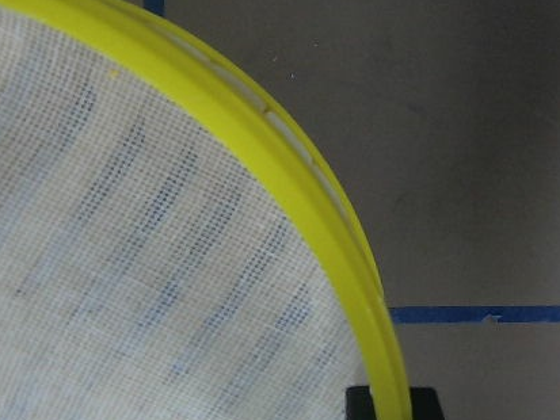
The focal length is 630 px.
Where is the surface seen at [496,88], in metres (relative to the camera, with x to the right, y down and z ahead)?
(0.111, -0.063, 0.312)

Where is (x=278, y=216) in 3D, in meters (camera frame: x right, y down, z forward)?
(0.000, 0.001, 0.147)

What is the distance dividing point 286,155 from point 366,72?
0.689ft

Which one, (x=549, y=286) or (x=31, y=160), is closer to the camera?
(x=31, y=160)

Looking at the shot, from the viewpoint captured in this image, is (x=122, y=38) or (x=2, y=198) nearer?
(x=122, y=38)

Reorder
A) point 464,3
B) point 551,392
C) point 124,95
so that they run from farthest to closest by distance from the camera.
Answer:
point 551,392 → point 464,3 → point 124,95

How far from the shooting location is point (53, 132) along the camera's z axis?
148 mm

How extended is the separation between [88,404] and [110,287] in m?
0.033

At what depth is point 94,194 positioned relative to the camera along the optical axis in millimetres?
152

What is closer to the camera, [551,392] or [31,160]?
[31,160]

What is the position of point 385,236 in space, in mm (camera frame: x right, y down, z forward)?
(57, 14, 334)

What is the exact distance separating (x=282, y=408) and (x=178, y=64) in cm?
9.1

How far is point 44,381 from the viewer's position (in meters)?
0.168

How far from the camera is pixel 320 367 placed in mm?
154

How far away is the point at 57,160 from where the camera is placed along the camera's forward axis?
0.494 feet

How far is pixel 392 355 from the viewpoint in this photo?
12.5cm

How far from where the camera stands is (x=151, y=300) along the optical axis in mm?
159

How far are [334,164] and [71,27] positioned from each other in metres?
0.223

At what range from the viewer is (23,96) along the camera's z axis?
0.145 meters

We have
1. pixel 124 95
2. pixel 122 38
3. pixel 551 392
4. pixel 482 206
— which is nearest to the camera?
pixel 122 38

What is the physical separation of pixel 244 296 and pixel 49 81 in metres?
0.066

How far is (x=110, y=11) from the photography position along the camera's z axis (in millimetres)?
112

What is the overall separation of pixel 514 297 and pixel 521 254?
0.026m
